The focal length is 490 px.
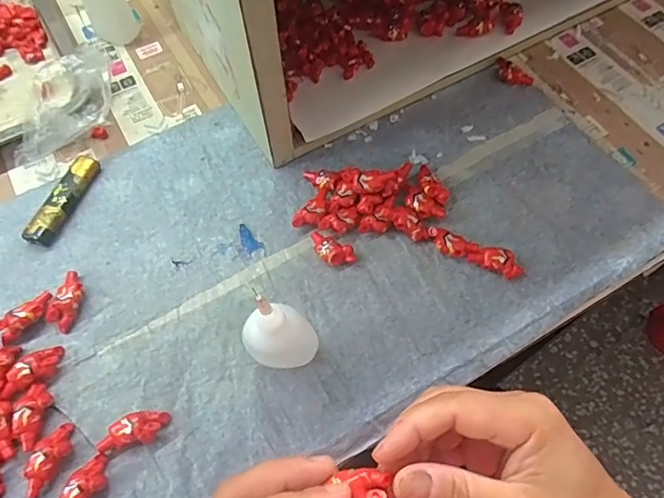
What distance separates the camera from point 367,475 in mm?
229

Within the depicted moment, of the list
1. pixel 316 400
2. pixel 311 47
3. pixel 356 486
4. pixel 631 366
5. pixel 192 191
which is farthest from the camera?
pixel 631 366

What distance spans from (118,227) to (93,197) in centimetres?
3.6

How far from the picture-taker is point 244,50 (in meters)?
0.42

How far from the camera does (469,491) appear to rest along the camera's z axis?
0.22 metres

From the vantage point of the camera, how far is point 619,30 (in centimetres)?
47.1

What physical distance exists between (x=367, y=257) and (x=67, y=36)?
0.35m

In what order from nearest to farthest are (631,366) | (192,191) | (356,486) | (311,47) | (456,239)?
(356,486)
(456,239)
(192,191)
(311,47)
(631,366)

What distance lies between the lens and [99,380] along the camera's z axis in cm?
32.7

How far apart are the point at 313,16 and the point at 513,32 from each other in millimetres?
182

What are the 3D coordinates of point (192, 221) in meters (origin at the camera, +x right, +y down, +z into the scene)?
(-0.108, -0.022, 0.381)

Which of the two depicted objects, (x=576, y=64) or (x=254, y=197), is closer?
(x=254, y=197)

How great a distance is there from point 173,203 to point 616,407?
3.226ft

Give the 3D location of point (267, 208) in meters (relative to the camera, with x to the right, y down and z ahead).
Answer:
(-0.050, -0.032, 0.386)

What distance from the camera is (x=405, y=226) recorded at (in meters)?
0.36

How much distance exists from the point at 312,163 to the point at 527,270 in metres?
0.19

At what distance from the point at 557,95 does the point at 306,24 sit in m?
0.23

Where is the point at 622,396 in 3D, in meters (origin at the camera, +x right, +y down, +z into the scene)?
(0.588, 0.299, 0.994)

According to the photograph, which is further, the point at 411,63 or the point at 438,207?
the point at 411,63

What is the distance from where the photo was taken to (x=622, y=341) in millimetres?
1042

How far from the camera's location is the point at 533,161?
40.4 cm

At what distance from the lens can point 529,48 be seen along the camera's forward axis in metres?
0.46

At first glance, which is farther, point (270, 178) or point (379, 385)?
point (270, 178)
